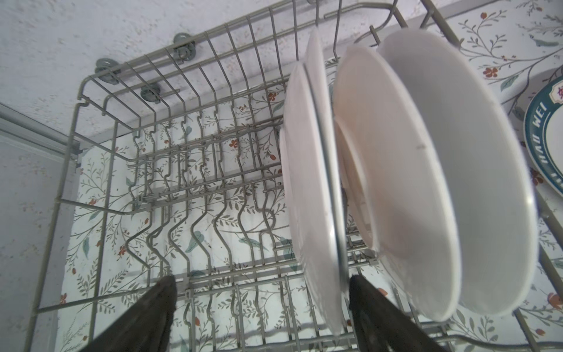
**Question:** Which half of a non-mirrored copy of this photo contains the part of the dish rack at (194, 148), left or right? Answer in JSON.
**Answer:** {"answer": "left"}

**Question:** In a selfie-style mirrored version of this photo, is the round white plate at (405, 189) on the right side? Answer in JSON.
**Answer:** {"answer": "no"}

